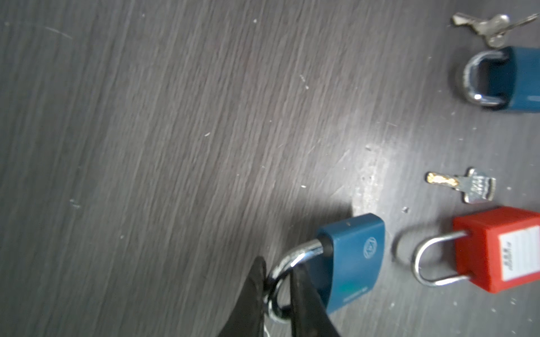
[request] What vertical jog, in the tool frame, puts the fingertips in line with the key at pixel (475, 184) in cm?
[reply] Looks like 1.5cm up.
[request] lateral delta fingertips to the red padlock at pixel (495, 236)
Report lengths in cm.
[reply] 13.0cm to the right or so.
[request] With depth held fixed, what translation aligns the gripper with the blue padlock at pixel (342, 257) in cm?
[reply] Shift 3.1cm to the right and 0.9cm up.
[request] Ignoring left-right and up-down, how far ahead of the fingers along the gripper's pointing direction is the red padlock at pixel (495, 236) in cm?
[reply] 1.7cm.
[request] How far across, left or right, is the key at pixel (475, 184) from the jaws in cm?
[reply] Around 13.9cm to the right.
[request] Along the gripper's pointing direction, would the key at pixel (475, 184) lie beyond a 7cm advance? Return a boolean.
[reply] False
